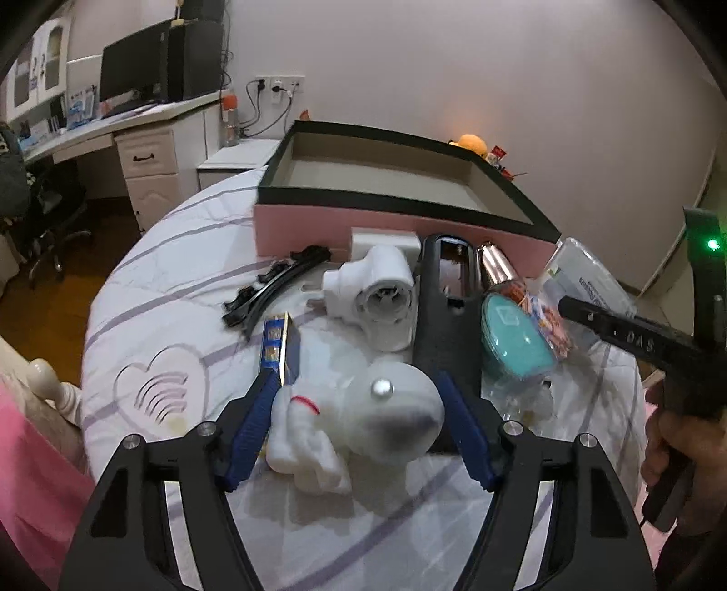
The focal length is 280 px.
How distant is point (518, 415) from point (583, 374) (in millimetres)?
99

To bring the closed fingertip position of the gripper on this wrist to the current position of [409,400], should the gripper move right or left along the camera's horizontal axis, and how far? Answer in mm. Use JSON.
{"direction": "right", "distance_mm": 19}

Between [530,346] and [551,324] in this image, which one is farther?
[551,324]

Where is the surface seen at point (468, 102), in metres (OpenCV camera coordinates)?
(0.548, -0.961, 1.042)

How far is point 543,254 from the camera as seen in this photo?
0.23 m

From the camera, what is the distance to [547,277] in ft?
0.66

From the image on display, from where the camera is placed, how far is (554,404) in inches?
6.08

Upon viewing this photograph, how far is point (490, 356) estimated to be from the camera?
0.503ft

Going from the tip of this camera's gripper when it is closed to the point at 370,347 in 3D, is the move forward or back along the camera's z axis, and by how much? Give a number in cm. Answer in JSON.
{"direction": "forward", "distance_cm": 3.9}

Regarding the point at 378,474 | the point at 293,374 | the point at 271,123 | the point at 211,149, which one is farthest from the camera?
the point at 271,123

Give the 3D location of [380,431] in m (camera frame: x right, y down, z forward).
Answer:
(0.008, 0.046, 0.089)

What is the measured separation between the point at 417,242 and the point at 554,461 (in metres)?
0.17

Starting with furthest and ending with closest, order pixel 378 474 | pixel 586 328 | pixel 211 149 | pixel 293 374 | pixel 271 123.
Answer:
pixel 271 123 > pixel 211 149 > pixel 586 328 > pixel 293 374 > pixel 378 474

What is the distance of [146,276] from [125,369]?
8.2 centimetres

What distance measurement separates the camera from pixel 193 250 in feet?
0.65

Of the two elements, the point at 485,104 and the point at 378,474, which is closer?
the point at 378,474

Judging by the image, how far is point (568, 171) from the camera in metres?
1.21

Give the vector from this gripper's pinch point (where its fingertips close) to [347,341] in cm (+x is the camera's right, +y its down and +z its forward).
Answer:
(-0.5, -0.9, 3.9)

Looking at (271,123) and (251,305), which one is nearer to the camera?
(251,305)

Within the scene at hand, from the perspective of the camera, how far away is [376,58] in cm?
91.7

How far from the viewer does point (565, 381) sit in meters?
0.17

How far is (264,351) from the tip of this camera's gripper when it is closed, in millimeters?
49

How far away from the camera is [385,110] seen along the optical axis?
111.2cm

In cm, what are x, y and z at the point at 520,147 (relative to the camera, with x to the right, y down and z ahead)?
(89.3, -82.7, 116.9)

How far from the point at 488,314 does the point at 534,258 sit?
12.7cm

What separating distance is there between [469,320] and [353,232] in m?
0.10

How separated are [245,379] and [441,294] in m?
0.13
